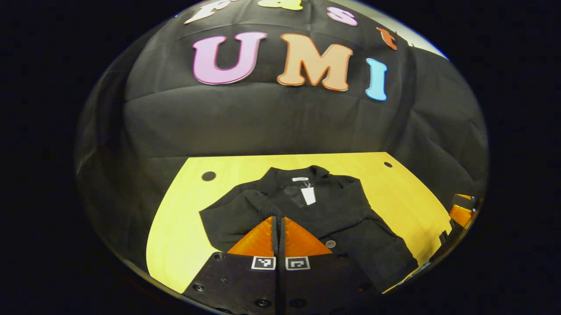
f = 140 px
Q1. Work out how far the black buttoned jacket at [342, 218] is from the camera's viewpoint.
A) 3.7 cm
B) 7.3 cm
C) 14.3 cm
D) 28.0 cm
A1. D

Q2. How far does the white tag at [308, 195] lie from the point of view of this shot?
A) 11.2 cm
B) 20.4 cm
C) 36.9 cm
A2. C

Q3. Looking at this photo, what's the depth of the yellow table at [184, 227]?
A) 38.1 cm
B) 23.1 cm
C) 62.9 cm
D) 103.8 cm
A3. B

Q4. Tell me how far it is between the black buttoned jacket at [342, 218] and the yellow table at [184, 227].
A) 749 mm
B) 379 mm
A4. B

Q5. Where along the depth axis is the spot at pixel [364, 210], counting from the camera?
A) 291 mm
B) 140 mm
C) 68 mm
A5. A

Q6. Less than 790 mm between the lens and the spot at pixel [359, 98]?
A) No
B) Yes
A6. B

